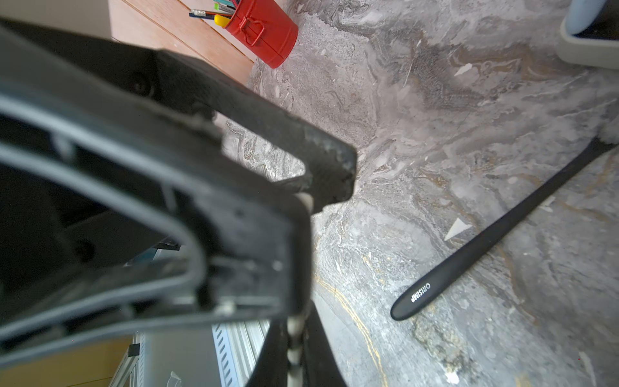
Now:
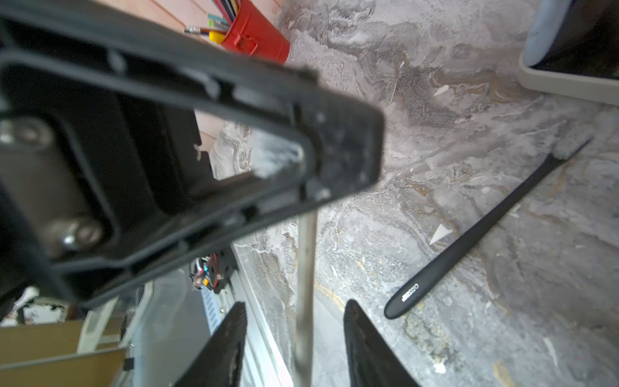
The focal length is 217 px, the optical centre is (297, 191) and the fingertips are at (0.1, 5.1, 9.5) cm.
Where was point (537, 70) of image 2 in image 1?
[583, 38]
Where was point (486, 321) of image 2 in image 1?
[509, 328]
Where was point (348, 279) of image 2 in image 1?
[353, 276]
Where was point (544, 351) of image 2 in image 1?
[579, 367]
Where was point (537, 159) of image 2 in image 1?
[578, 144]
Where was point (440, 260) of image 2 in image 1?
[456, 258]
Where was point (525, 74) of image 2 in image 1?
[566, 46]
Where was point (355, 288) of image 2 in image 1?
[359, 285]
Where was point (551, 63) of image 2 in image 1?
[601, 30]
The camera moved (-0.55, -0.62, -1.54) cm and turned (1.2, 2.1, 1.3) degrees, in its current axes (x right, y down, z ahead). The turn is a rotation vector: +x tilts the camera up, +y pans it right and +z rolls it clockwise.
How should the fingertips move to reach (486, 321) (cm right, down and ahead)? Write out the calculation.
Match in image 1: (509, 328)
Lens distortion: small, but non-square pixels can throw off triangulation
Depth: about 15.4 cm
Right of the camera: about 13.6 cm
Down from the camera: about 8.6 cm
From the fingertips = (right, down, depth) - fingertips = (13.6, 8.6, 15.4) - (0.1, 5.1, 9.5) = (13.5, 3.5, 5.9) cm
Is that point where the fingertips would close? no
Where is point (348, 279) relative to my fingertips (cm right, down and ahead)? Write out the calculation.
Match in image 1: (353, 276)
Lens distortion: small
Without the rotation = (353, 276) rotated by (-1.2, -2.1, -1.3) degrees = (347, 279)
Parallax in x = 347 - 348 = -1 px, too small to triangulate
Depth: about 23.4 cm
Right of the camera: about 5.6 cm
Down from the camera: about 9.0 cm
From the fingertips = (right, down, depth) - fingertips = (5.6, 9.0, 23.4) - (0.1, 5.1, 9.5) = (5.5, 3.9, 13.9) cm
Is that point where the fingertips would close? no
